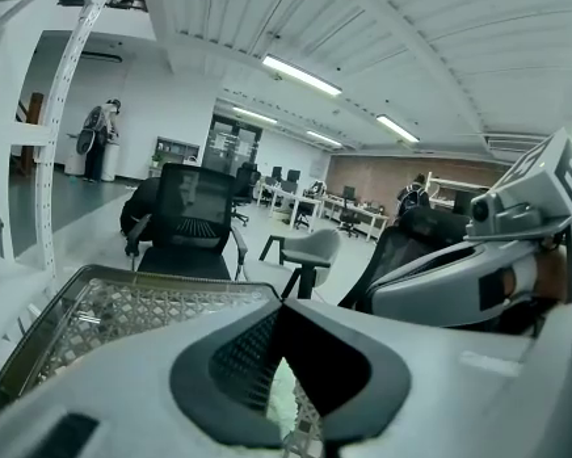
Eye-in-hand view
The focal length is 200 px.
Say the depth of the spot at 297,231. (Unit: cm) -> About 404.9 centimetres from the camera.
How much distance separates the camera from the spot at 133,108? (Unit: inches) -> Looks like 108.4 inches.
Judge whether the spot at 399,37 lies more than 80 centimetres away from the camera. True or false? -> true
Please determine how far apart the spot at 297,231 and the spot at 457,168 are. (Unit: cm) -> My estimate is 385.6 centimetres.
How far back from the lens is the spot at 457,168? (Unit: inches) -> About 137.7 inches.
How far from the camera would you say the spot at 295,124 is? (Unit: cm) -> About 449.0 centimetres.
